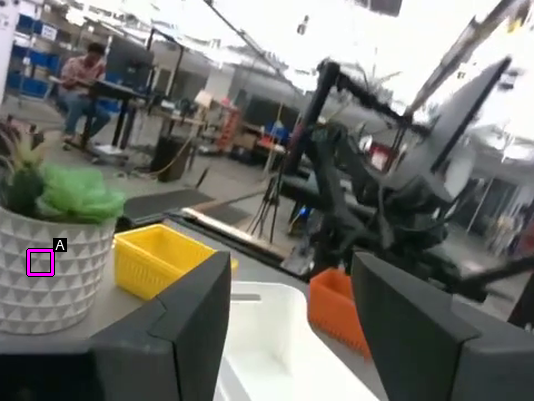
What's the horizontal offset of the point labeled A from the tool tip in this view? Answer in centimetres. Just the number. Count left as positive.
22.7
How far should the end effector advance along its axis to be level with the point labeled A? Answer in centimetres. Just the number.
21.4
